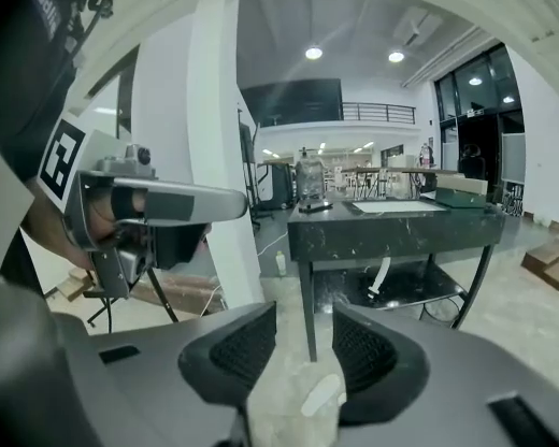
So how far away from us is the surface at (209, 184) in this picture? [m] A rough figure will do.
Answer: 0.83 meters.
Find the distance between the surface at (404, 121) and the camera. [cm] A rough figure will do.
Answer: 479 centimeters from the camera.
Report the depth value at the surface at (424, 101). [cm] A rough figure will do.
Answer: About 417 centimeters from the camera.
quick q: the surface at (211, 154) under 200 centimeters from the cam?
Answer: yes
